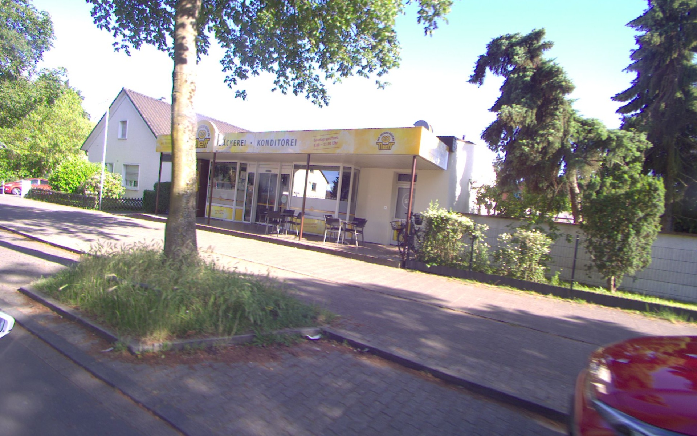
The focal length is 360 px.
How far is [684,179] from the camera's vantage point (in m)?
10.2

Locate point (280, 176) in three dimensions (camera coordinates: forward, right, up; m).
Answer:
(14.45, -2.82, 1.99)

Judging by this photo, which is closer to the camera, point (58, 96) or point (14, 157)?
point (58, 96)

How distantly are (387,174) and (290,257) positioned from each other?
5120mm

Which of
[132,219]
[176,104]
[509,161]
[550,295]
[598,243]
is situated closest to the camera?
[176,104]

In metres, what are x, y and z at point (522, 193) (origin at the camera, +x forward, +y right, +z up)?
(11.48, 5.52, 1.06)

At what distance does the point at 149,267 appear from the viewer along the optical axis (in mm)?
5124

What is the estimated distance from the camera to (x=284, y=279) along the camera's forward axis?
6.77 meters

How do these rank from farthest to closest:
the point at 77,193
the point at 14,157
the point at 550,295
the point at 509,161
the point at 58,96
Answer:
the point at 14,157, the point at 77,193, the point at 58,96, the point at 509,161, the point at 550,295

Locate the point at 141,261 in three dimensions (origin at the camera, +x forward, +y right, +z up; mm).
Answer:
(5112, -2982, -456)

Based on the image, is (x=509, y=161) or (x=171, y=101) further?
(x=509, y=161)

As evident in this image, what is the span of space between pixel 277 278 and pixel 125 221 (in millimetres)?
10814

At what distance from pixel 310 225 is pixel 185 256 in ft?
27.4

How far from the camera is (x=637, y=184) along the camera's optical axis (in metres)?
8.96

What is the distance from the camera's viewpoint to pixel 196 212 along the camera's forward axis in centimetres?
509

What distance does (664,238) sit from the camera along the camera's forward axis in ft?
29.5

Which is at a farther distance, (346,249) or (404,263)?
(346,249)

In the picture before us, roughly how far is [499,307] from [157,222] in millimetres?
13424

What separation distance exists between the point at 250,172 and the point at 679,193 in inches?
577

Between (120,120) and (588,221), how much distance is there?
2477 cm

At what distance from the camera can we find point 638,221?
25.0 ft

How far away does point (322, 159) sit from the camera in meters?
11.9

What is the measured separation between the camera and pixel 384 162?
36.4 feet
